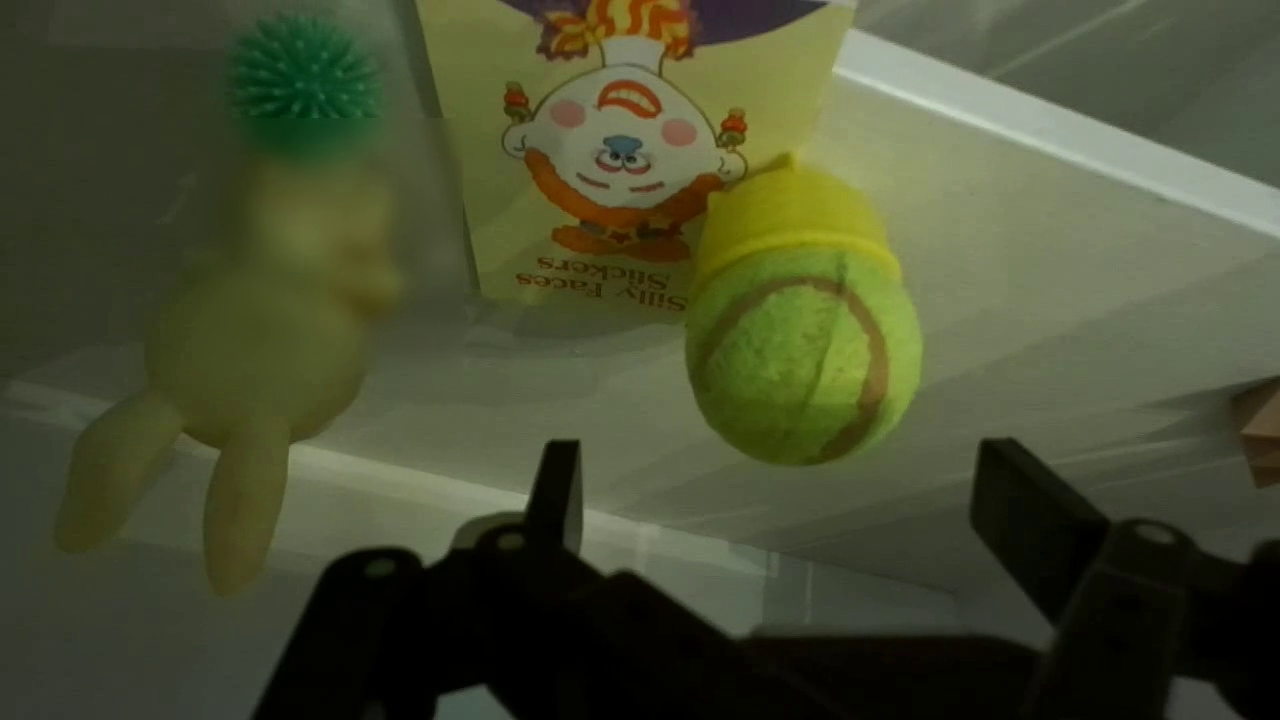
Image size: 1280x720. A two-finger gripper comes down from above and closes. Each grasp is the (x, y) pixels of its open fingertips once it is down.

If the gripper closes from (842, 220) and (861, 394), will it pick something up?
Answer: Yes

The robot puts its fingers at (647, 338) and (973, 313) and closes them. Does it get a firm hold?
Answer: Yes

